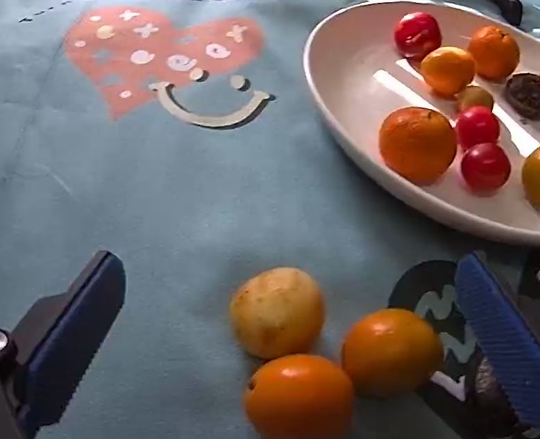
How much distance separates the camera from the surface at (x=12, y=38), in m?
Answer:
Roughly 0.277 m.
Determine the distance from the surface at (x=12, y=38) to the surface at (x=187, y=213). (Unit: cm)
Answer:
Straight line: 22.4 cm.
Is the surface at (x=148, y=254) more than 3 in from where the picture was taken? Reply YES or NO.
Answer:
YES
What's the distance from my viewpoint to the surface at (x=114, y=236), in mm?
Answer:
I'd estimate 200 mm.
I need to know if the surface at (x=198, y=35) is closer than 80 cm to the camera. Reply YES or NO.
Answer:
YES
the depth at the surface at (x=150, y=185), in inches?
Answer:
Maybe 8.7 in.
